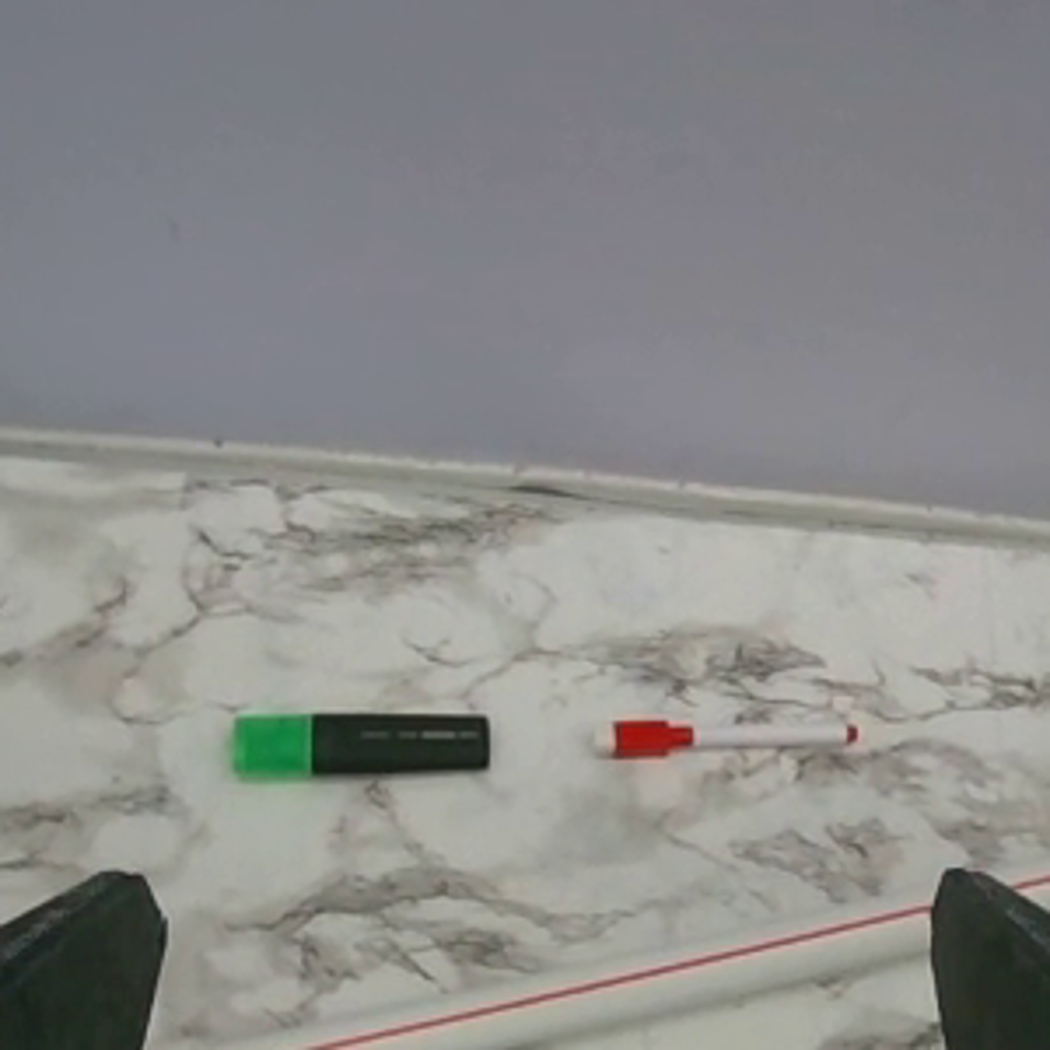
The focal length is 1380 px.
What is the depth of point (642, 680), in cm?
60.1
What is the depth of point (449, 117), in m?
0.492
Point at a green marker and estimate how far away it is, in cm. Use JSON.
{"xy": [271, 747], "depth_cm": 56.1}
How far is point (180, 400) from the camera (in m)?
0.630
